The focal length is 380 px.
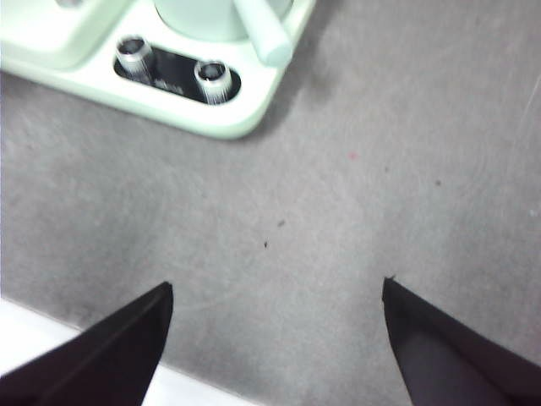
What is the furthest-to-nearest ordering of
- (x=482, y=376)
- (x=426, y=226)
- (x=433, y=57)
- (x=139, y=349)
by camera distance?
(x=433, y=57)
(x=426, y=226)
(x=139, y=349)
(x=482, y=376)

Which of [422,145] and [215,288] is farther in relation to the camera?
[422,145]

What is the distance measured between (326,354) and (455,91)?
32.4cm

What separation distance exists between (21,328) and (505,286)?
0.43 m

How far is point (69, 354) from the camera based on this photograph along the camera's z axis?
8.0cm

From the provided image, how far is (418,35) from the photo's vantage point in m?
0.47

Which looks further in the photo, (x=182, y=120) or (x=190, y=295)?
(x=182, y=120)

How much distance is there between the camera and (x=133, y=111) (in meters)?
0.39

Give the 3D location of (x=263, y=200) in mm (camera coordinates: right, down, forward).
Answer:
(-14, -1, 385)

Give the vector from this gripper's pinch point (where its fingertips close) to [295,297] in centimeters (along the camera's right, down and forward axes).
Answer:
(1.5, 5.7, 22.2)

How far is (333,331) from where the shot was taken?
33.3 centimetres

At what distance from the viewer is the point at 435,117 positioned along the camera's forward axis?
0.42m

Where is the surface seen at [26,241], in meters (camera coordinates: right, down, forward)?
(-0.241, 0.038, 0.368)

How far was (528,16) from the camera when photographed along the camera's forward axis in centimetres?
48.7

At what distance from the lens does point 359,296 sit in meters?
0.34

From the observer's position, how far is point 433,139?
0.41 meters

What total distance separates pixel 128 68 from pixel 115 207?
0.14m

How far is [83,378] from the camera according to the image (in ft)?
0.25

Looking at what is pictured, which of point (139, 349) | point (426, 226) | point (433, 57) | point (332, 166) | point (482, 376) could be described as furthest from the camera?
point (433, 57)

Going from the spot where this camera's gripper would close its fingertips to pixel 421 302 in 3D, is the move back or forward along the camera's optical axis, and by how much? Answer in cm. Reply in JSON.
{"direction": "back", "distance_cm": 1.8}

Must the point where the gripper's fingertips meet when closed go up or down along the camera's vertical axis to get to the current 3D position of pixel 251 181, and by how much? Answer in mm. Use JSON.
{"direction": "up", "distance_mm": 51}

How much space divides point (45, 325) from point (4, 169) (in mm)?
176

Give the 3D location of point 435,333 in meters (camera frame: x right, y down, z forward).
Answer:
(0.036, 0.030, 0.088)

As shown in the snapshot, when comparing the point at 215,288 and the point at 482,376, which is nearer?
the point at 482,376

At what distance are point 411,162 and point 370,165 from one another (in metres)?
0.04

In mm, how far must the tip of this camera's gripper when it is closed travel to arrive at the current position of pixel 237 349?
229

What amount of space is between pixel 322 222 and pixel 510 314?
7.24 inches
